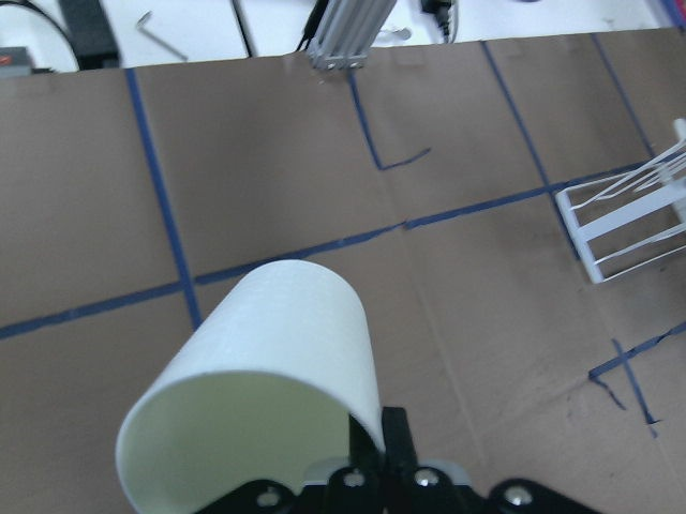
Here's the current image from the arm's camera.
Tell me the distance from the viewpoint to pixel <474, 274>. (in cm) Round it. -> Estimated at 65cm.
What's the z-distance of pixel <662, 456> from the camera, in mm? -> About 627mm from the camera.
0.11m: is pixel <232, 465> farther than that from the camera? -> yes
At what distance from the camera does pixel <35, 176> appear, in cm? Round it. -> It's roughly 51cm from the lens.
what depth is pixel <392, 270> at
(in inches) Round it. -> The camera is 24in from pixel <392, 270>.
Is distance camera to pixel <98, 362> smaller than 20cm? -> no
